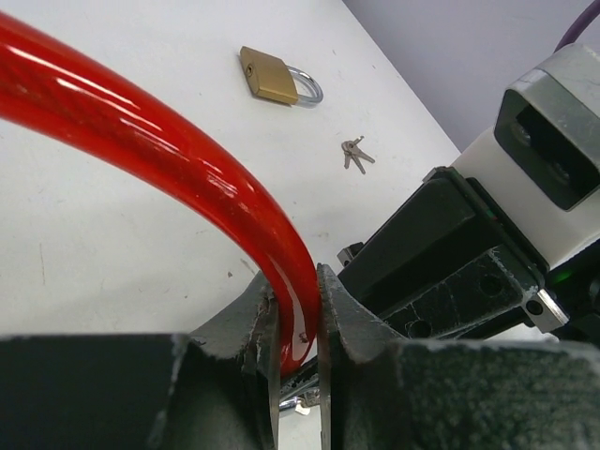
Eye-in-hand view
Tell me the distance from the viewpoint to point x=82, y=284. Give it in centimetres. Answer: Maybe 19.9 cm.
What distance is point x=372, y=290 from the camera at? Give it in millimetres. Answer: I'd estimate 158 mm.
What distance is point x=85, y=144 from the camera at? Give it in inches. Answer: Roughly 2.4 in from the viewpoint.
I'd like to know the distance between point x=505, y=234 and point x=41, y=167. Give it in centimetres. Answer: My estimate is 25.2 cm.
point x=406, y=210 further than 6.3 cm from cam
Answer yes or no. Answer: Yes.
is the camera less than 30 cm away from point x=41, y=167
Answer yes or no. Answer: Yes.
